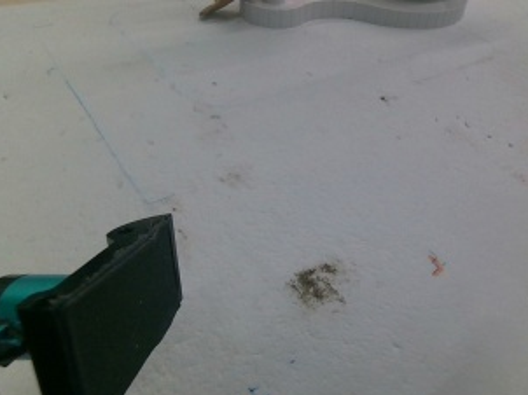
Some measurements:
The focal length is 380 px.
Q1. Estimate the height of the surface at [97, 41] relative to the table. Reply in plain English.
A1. Its height is 0.0 cm.

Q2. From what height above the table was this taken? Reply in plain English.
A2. The camera is at 13.4 cm.

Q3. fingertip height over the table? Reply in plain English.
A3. The drop is 5.0 cm.

